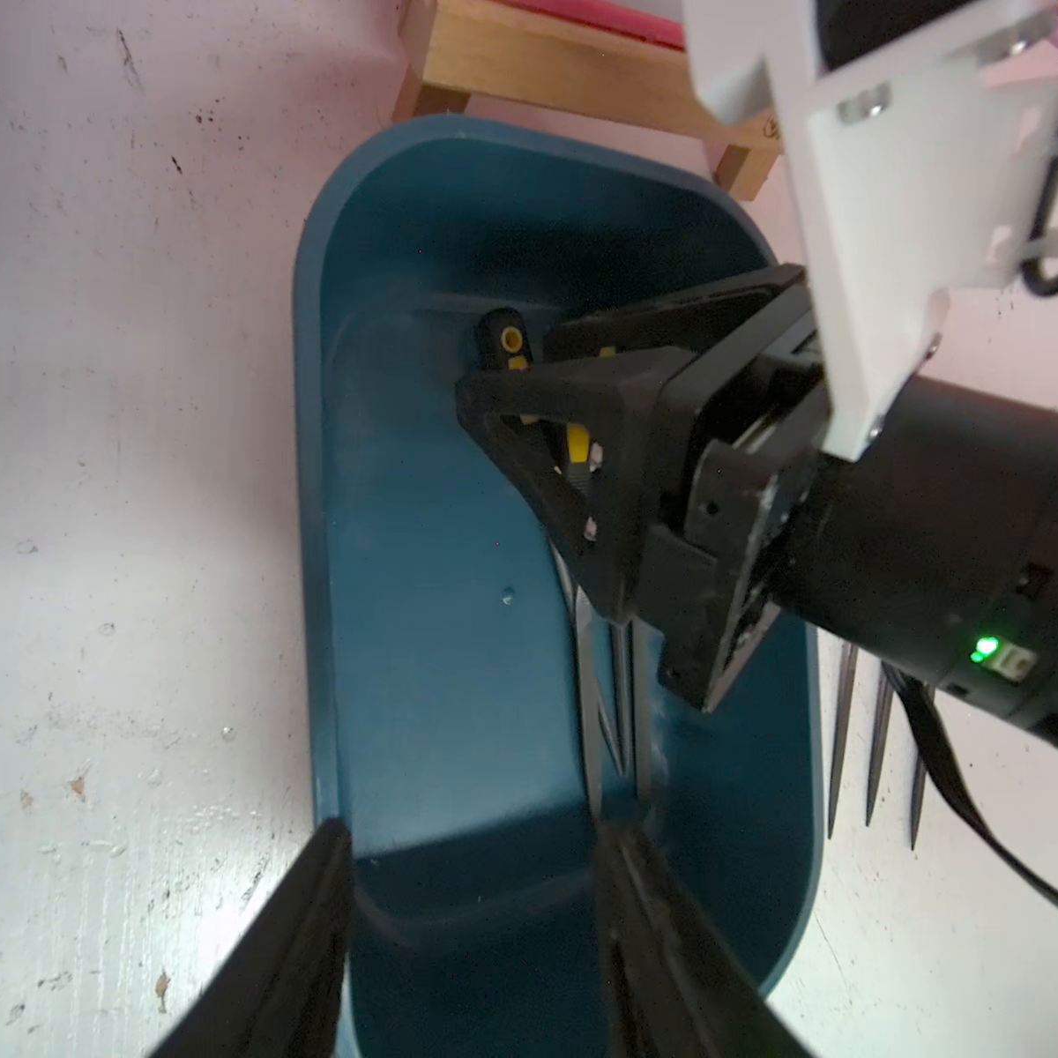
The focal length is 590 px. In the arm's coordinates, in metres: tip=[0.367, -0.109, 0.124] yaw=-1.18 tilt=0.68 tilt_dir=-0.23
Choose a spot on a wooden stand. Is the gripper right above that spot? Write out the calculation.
Wooden stand: pixel (480, 46)
Going straight down, the gripper lands at: (331, 706)
Offset right in the picture ≈ 0.026 m
Offset up in the picture ≈ 0.176 m
Picture right, in the arm's axes = (cos(yaw), sin(yaw)) = (cos(-1.18), sin(-1.18)) = (0.381, -0.925)
Picture up, in the arm's axes = (-sin(yaw), cos(yaw)) = (0.925, 0.381)
Move = offset right × picture right + offset up × picture up = 0.026 × (0.381, -0.925) + 0.176 × (0.925, 0.381) = (0.173, 0.043) m
Target = tip + move = (0.367, -0.109) + (0.173, 0.043) = (0.540, -0.066) m
Length of the move = √(0.173² + 0.043²) = 0.178 m
Lined up (within 0.02 m)? 0.178 ≥ 0.02, so no
